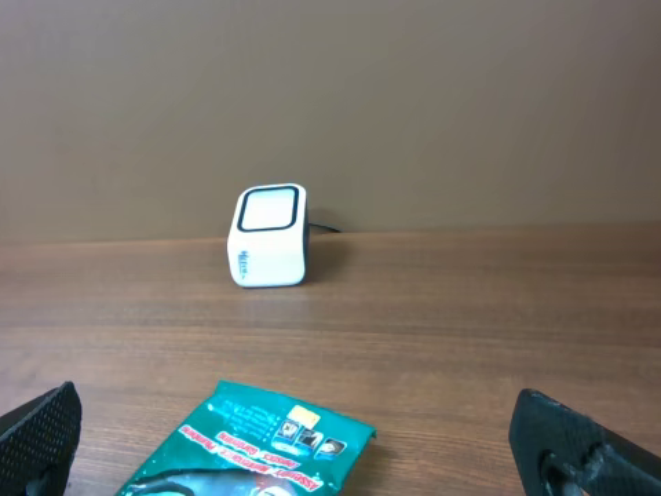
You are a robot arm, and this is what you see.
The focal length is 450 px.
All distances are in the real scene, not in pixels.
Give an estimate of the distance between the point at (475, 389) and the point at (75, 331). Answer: 417 mm
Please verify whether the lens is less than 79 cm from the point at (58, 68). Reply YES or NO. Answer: YES
